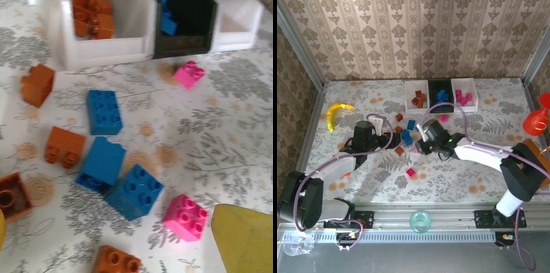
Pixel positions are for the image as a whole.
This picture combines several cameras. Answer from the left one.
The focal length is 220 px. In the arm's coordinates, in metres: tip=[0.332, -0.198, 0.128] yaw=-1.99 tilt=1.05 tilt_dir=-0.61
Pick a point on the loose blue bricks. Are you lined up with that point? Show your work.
Loose blue bricks: pixel (102, 110)
Where the gripper would land if lowered vertically: (66, 247)
Error right in the image ≈ 0.022 m
Error up in the image ≈ 0.129 m
Image right, in the arm's axes = (cos(yaw), sin(yaw)) = (cos(-1.99), sin(-1.99)) = (-0.407, -0.913)
Image up, in the arm's axes = (-sin(yaw), cos(yaw)) = (0.913, -0.407)
Move = error right × image right + error up × image up = 0.022 × (-0.407, -0.913) + 0.129 × (0.913, -0.407) = (0.109, -0.073) m
Target = tip + move = (0.332, -0.198) + (0.109, -0.073) = (0.441, -0.271) m
Length of the move = √(0.109² + (-0.073)²) = 0.131 m
Lined up (within 0.02 m)? 0.131 ≥ 0.02, so no
